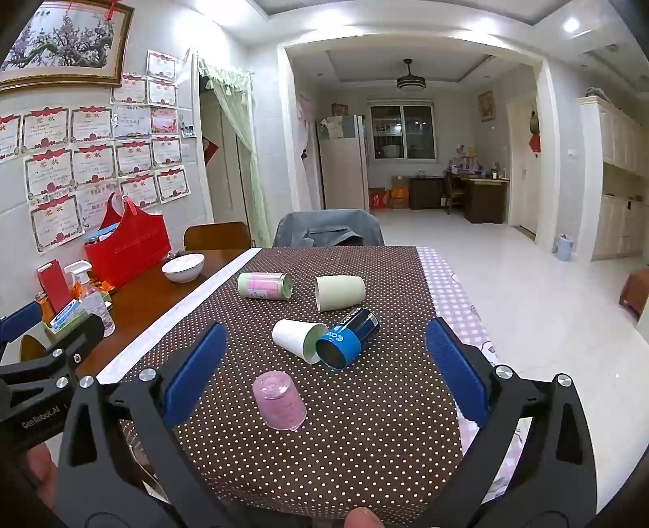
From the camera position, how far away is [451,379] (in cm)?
8.0

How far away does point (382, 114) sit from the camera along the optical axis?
4437mm

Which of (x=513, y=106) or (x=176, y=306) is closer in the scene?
(x=176, y=306)

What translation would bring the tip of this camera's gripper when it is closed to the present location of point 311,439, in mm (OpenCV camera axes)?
(-19, 212, 134)

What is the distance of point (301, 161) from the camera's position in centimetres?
273.6

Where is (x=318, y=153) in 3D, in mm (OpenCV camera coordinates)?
(-116, -1535, 3753)

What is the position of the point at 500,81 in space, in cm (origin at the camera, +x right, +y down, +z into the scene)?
(283.8, -274.9, 258.6)

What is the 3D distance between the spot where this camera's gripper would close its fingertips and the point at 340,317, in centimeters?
41.5

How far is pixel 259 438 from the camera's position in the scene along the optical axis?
10.27 inches

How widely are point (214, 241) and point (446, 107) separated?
16.534ft

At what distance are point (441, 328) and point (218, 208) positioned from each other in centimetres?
271.6

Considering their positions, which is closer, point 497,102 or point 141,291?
point 141,291

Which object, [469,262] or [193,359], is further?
[469,262]

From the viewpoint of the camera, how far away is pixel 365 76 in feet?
12.046

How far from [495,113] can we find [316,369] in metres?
4.707

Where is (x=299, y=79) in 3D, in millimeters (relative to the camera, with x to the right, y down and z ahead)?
(-339, -2230, 2706)

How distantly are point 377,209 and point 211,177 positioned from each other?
320.0cm

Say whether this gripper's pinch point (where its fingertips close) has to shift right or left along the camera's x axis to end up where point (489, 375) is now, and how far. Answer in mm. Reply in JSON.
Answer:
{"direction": "right", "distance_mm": 55}

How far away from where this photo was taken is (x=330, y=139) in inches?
145.11

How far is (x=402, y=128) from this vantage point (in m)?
4.481

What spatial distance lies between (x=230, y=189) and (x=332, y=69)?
2.521 m

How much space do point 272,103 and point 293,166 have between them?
733mm

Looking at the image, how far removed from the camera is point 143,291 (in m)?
0.705

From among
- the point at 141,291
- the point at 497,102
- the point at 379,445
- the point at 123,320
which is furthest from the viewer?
the point at 497,102

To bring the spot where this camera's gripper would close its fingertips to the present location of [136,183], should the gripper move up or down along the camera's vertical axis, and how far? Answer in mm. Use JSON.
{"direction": "up", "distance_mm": 393}

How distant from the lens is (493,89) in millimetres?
2876

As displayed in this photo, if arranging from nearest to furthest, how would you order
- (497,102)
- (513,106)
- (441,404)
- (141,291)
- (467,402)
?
(467,402), (441,404), (141,291), (513,106), (497,102)
